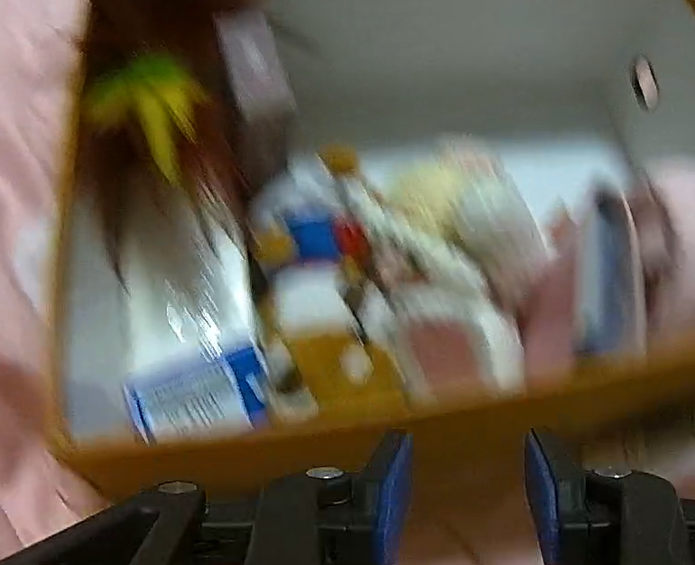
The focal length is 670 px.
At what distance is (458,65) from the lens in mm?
361

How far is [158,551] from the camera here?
79mm

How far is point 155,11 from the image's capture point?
0.918ft

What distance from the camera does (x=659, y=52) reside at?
32.9 cm

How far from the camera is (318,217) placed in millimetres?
281

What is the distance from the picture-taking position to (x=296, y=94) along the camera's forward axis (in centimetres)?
35.9

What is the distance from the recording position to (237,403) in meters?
0.247

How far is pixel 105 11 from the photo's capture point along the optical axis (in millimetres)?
264

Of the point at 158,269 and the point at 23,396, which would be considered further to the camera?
the point at 158,269

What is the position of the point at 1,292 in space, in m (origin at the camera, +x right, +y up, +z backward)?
(-0.132, -0.004, -0.231)

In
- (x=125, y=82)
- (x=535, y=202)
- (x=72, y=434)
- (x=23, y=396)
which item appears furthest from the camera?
(x=535, y=202)

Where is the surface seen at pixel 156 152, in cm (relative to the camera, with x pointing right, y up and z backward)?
(-7.1, 4.7, -23.8)

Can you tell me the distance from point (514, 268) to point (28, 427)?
0.672 feet

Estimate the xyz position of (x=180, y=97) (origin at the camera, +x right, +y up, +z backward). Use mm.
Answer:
(-70, 74, -262)

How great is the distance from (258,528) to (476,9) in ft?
0.992

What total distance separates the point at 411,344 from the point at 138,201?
165 millimetres

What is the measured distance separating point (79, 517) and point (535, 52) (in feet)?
1.080

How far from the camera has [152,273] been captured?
294 millimetres

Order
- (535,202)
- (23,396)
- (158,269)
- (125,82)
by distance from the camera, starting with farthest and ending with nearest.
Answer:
(535,202)
(158,269)
(125,82)
(23,396)

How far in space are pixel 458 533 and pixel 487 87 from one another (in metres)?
0.249

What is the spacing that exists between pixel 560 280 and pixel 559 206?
0.348 ft

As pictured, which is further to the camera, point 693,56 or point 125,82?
point 693,56

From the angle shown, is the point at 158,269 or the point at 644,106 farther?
the point at 644,106
